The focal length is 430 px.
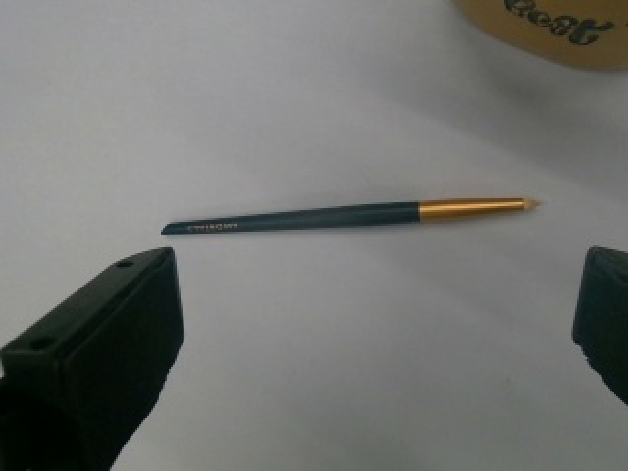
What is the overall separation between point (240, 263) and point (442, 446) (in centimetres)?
10.6

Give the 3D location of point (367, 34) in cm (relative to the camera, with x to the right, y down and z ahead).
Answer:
(2.1, -7.7, 16.1)

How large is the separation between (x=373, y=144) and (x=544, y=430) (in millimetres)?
120

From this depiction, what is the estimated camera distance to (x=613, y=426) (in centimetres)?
13.8

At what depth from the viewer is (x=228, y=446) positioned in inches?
7.23

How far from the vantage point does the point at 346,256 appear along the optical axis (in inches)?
6.53

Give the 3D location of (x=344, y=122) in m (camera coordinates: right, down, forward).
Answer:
(0.012, -0.044, 0.165)

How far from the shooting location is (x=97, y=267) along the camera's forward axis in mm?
202

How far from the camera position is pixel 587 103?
138mm

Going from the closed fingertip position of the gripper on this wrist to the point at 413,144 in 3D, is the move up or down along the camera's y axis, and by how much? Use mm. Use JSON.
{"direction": "up", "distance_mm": 40}

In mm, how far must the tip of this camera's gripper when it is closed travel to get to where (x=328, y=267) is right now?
58

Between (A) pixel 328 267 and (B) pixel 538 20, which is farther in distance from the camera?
(A) pixel 328 267

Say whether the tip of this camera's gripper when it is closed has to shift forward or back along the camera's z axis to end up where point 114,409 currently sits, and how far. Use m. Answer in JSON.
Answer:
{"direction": "back", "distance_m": 0.048}

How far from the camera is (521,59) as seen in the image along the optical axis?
144 millimetres

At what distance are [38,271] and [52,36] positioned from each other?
4.40 inches

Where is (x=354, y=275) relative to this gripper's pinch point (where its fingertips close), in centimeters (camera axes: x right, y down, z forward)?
(0.0, 0.9, 5.3)

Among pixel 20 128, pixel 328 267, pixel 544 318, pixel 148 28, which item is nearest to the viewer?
pixel 544 318

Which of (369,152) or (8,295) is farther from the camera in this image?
(8,295)

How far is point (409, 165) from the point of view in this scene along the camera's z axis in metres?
0.157

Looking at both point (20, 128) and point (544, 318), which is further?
point (20, 128)

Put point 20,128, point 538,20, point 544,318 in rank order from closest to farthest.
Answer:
point 538,20 < point 544,318 < point 20,128

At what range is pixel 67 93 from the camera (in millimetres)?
204

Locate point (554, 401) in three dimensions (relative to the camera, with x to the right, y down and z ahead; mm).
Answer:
(84, 58, 144)

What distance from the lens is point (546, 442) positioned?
0.145 meters

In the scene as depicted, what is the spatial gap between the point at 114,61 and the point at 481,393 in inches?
8.17

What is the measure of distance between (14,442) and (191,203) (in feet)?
0.455

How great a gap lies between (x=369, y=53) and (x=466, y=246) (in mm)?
81
